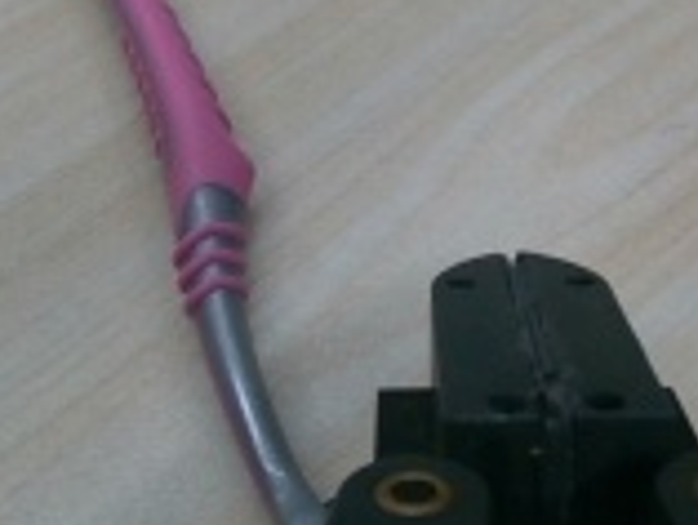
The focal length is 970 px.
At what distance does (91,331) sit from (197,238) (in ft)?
0.057

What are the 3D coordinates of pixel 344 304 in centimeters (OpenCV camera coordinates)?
(0.0, 0.5, 12.5)

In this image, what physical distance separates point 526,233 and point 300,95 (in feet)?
0.126

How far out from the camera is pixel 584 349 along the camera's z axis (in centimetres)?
8.3

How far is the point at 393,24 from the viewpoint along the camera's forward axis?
0.146m

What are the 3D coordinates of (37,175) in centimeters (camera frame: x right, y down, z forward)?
(-4.1, -1.2, 13.4)

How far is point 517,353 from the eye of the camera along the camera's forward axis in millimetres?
84

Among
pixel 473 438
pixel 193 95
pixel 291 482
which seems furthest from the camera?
pixel 193 95

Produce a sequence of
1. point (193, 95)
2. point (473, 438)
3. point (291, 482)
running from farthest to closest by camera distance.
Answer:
1. point (193, 95)
2. point (291, 482)
3. point (473, 438)

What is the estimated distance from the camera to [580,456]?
74 mm

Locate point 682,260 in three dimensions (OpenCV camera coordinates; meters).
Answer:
(0.045, 0.000, 0.128)

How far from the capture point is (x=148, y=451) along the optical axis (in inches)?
4.57

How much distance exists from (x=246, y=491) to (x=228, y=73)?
0.061 meters

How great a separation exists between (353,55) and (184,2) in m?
0.027

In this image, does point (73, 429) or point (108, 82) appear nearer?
point (73, 429)

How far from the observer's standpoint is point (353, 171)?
134mm

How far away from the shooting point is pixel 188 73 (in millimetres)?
134

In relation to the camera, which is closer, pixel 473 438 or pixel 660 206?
pixel 473 438

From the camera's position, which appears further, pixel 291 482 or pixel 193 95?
pixel 193 95

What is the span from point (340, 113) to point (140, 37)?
0.030 meters

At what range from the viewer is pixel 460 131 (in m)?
0.138

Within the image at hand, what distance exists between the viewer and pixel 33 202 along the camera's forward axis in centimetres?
13.2

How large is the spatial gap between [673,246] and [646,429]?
0.201ft
